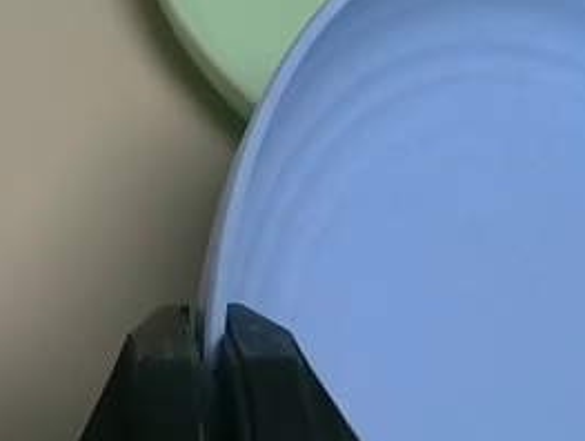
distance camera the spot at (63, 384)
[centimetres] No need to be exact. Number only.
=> 20
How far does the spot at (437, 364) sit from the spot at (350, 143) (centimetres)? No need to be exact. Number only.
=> 4
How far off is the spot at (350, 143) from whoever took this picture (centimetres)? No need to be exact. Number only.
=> 16
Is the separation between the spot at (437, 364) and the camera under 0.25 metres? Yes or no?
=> Yes.
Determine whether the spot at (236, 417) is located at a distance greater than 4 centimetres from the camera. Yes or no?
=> Yes.
